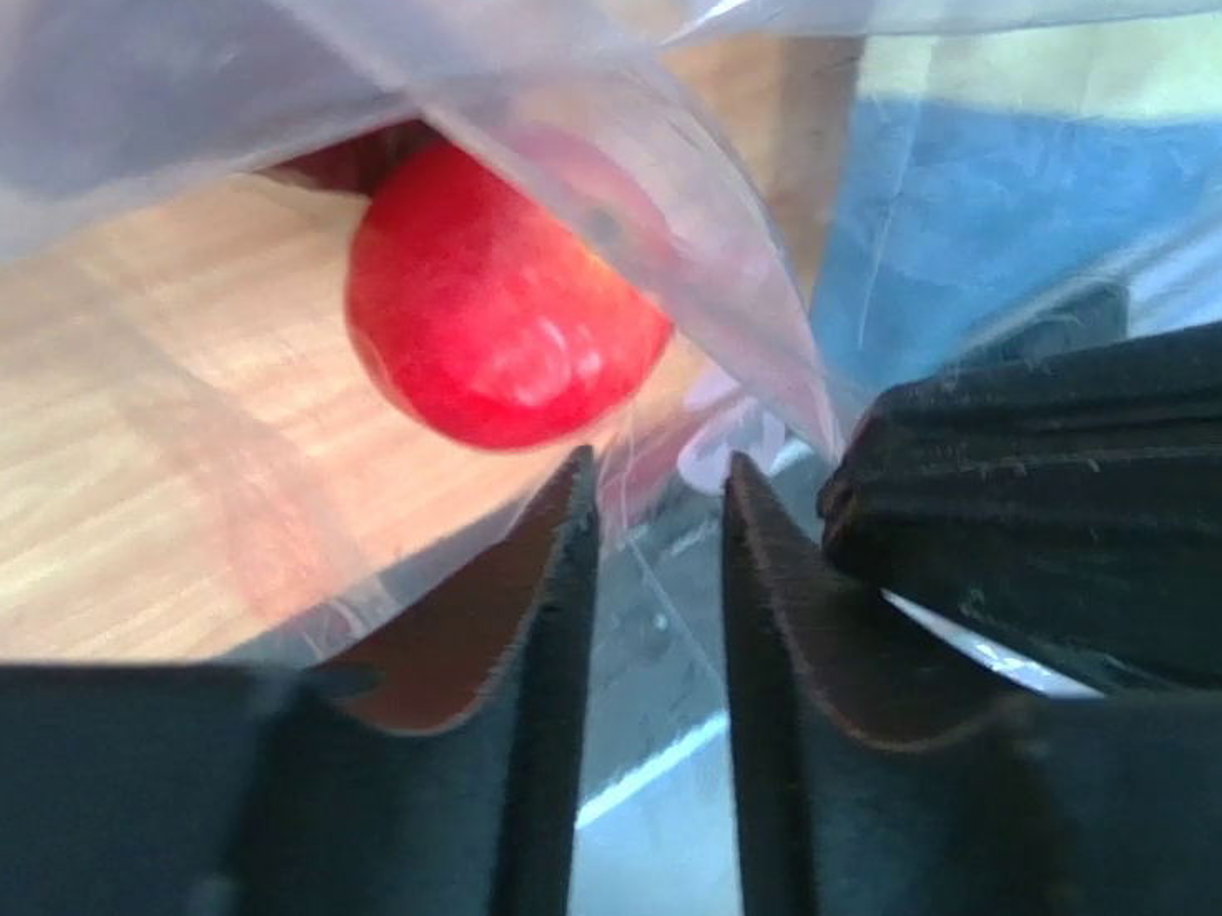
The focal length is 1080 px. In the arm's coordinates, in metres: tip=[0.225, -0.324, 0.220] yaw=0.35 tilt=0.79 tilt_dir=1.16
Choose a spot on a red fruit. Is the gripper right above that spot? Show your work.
Red fruit: pixel (492, 315)
Where the gripper would land: (254, 199)
Offset right in the image ≈ 0.027 m
Offset up in the image ≈ -0.012 m
Image right, in the arm's axes = (cos(yaw), sin(yaw)) = (cos(0.35), sin(0.35)) = (0.939, 0.343)
Image up, in the arm's axes = (-sin(yaw), cos(yaw)) = (-0.343, 0.939)
Move = offset right × image right + offset up × image up = 0.027 × (0.939, 0.343) + (-0.012) × (-0.343, 0.939) = (0.029, -0.002) m
New position = tip + move = (0.225, -0.324) + (0.029, -0.002) = (0.254, -0.326) m
Distance to move = √(0.029² + (-0.002)²) = 0.029 m
Lined up (within 0.02 m)? 0.029 ≥ 0.02, so no
